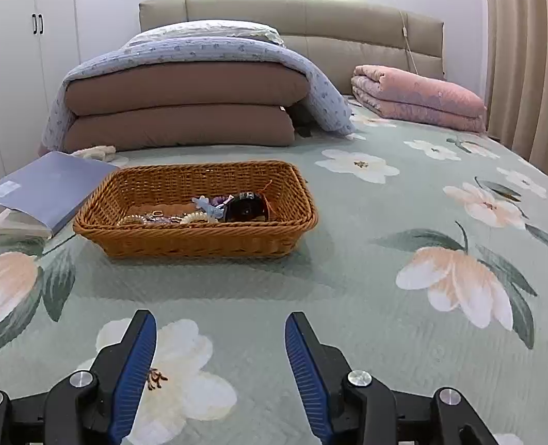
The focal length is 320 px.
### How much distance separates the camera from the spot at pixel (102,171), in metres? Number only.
0.565

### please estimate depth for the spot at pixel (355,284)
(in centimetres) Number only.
34.9

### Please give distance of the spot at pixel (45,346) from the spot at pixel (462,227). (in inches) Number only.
24.3

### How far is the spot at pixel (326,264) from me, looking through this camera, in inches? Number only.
15.0

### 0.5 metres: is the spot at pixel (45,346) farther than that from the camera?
No.

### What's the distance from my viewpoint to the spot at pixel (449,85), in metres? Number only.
1.276

